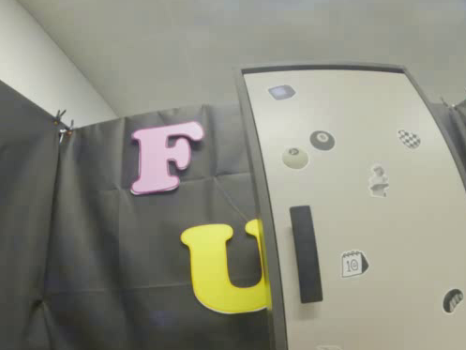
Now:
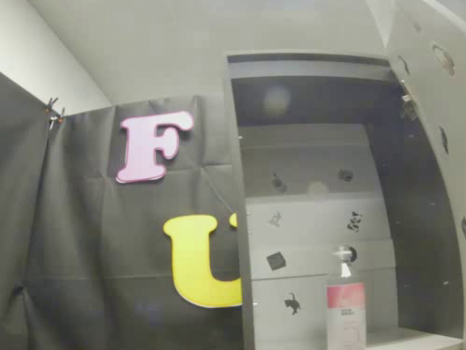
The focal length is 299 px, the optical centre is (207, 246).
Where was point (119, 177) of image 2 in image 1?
[133, 189]
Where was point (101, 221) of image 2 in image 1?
[118, 233]
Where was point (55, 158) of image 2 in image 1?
[68, 171]
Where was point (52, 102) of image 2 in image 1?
[60, 115]
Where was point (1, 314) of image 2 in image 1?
[22, 327]
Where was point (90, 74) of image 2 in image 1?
[94, 85]
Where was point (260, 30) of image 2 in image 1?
[259, 37]
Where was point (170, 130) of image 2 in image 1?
[181, 141]
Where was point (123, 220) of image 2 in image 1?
[139, 230]
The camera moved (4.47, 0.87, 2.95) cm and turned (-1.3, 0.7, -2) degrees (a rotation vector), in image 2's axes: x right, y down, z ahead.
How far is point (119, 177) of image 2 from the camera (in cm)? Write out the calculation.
Same point in image 1: (133, 189)
Lens distortion: too large to triangulate
Depth ≈ 104.3 cm
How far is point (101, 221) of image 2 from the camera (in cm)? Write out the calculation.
Same point in image 1: (118, 233)
Lens distortion: too large to triangulate
Depth ≈ 100.2 cm
